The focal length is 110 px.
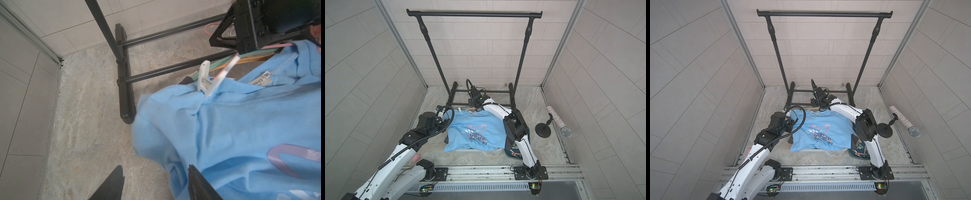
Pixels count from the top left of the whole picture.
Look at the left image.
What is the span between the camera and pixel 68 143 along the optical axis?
30.9cm

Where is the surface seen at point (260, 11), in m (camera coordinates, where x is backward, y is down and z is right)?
(-0.151, -0.117, 0.140)

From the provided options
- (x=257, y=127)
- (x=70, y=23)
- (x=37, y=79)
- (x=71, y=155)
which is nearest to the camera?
(x=257, y=127)

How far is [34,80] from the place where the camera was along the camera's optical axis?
1.162ft

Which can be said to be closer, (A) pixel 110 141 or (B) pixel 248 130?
(B) pixel 248 130

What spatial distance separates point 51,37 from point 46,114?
0.913 feet

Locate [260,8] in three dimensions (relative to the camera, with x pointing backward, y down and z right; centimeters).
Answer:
(-15.0, -12.1, 14.0)

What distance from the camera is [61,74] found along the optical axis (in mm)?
426

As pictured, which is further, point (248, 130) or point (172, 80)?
point (172, 80)

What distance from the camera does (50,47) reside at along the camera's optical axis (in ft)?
1.410

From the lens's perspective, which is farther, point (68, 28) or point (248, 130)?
point (68, 28)

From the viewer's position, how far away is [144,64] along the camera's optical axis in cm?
38.4

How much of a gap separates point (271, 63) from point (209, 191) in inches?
9.31

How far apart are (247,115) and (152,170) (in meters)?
0.209

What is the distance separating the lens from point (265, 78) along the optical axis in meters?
0.186

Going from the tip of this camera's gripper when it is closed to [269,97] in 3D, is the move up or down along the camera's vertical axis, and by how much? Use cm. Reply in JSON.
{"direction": "up", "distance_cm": 6.1}

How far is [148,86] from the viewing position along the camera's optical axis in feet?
1.136

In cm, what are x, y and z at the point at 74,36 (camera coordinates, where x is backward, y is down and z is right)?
(-45.3, -25.9, -33.0)

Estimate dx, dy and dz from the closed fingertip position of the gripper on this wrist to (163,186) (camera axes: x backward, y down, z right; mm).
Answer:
(-144, 112, 15)

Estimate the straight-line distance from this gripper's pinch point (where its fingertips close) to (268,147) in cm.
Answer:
15.7

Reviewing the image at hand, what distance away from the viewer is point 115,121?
0.315m

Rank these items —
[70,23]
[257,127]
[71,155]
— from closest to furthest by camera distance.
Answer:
[257,127] → [71,155] → [70,23]

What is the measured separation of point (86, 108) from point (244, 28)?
407mm

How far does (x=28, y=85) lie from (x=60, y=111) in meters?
0.110

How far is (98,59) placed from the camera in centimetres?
42.4

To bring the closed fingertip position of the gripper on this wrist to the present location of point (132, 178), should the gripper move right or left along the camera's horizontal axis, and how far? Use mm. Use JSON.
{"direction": "left", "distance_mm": 53}

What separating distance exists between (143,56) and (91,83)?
0.198 metres
